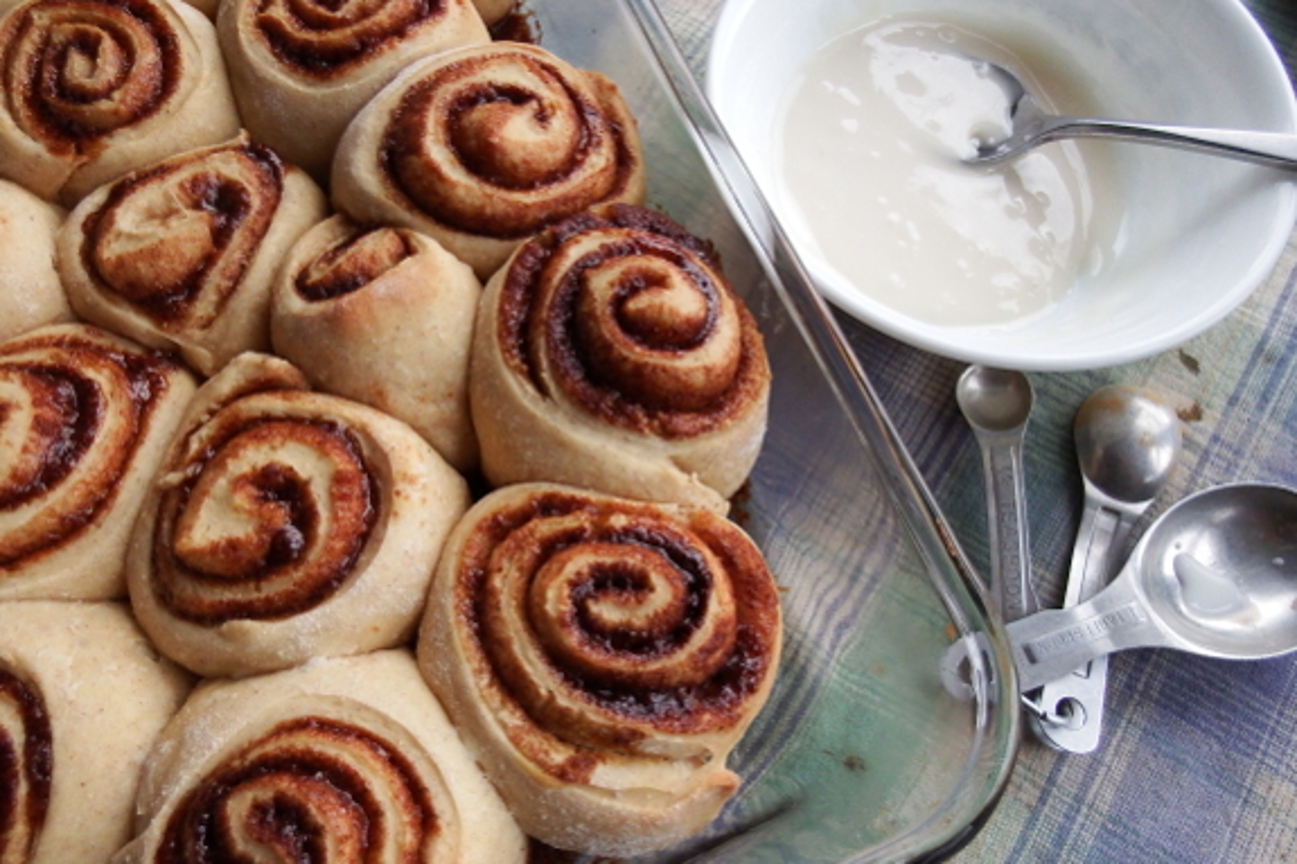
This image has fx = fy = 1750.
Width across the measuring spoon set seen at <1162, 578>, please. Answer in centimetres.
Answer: 10.0 cm
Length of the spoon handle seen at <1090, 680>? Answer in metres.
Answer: 0.065 m
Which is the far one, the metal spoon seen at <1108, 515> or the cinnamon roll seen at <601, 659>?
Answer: The metal spoon
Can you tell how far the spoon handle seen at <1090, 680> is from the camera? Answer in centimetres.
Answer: 42.4 cm
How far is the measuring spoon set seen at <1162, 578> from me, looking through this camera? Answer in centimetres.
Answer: 43.1 cm
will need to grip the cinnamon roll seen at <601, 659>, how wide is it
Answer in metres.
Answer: 0.074 m
